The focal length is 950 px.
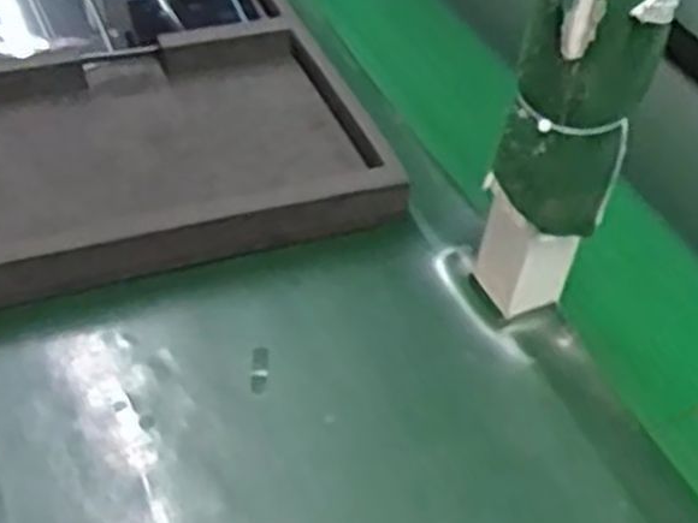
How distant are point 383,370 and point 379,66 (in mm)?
393

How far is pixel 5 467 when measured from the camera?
49.7 cm

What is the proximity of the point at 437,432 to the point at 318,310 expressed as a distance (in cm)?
11.2

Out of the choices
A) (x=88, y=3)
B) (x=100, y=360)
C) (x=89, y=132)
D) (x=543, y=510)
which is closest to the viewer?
(x=543, y=510)

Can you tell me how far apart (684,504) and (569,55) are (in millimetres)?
243

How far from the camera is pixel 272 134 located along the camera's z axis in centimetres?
69.1

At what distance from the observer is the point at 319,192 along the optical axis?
2.015 feet

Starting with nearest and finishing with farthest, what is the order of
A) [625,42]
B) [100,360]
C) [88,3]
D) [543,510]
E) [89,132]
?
[625,42] < [543,510] < [100,360] < [89,132] < [88,3]

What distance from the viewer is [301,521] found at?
1.604ft

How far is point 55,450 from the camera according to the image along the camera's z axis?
507mm

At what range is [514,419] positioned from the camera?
0.540 meters

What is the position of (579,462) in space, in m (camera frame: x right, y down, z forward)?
(0.125, 0.108, 0.520)

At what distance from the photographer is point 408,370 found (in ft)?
1.847

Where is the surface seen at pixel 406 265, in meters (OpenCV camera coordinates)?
(0.037, 0.002, 0.626)

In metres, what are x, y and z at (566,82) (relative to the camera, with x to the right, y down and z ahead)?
(0.108, -0.089, 0.471)

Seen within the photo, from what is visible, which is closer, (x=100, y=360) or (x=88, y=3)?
(x=100, y=360)

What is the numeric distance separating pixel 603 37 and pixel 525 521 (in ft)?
0.802

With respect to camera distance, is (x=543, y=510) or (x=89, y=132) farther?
(x=89, y=132)

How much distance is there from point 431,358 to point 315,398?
0.245ft

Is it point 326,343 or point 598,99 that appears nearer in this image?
point 598,99

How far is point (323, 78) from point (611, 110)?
1.004ft

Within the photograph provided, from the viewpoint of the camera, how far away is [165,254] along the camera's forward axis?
0.596m

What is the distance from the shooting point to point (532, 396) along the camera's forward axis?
21.75 inches
